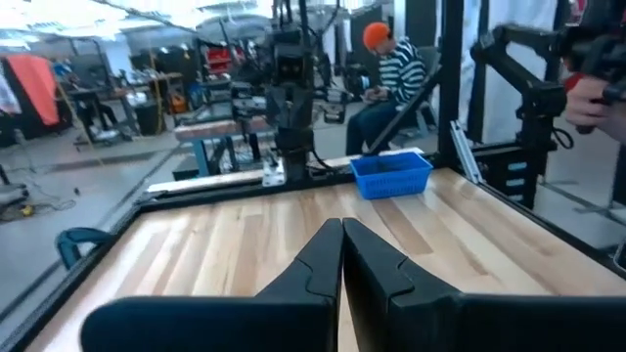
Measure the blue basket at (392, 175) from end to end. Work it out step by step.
Real size ~ 14.4 cm
Opposite edges: (356, 179), (429, 171)
Apparent size = sqrt((429 - 356)**2 + (179 - 171)**2) = 73 px
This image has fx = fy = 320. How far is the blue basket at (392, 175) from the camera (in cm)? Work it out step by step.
Depth = focal length * real size / apparent size = 320 * 14.4 / 73 = 63.1 cm
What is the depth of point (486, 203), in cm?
57.4
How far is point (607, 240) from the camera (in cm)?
165.3
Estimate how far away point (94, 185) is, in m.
3.620
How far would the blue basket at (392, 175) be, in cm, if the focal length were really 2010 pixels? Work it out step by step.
Depth = focal length * real size / apparent size = 2010 * 14.4 / 73 = 396.5 cm
